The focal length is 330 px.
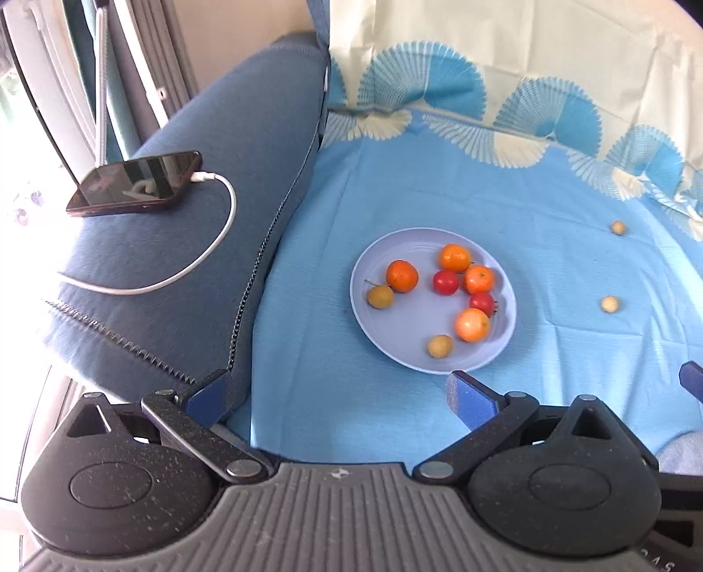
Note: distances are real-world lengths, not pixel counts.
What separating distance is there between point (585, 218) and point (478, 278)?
0.30 meters

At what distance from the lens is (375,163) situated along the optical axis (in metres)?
0.51

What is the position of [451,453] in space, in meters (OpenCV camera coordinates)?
(0.024, 0.035, 0.062)

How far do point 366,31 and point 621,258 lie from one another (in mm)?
599

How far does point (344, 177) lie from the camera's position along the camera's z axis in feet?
1.57

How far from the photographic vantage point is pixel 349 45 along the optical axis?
47.6cm

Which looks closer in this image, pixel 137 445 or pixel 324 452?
pixel 137 445

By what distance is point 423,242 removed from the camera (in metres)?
0.40

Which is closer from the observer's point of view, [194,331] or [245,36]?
[194,331]

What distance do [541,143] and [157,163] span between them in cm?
65.9

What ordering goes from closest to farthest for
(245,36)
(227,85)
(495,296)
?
(495,296) < (227,85) < (245,36)

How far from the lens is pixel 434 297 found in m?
0.37

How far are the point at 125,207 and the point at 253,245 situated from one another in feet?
0.50

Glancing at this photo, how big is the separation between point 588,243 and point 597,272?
2.26 inches

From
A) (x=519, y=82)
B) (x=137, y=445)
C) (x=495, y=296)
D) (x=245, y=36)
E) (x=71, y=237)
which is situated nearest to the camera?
(x=137, y=445)

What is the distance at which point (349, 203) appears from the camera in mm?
452

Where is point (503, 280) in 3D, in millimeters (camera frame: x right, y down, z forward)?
(193, -16, 360)

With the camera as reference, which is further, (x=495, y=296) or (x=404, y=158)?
(x=404, y=158)

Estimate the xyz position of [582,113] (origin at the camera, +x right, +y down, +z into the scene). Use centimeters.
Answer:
(50.2, -37.8, 46.4)

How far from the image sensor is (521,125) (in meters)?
0.53

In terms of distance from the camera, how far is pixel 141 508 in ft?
0.13

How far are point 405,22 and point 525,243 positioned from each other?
1.467 ft

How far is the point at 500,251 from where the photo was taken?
1.361 ft
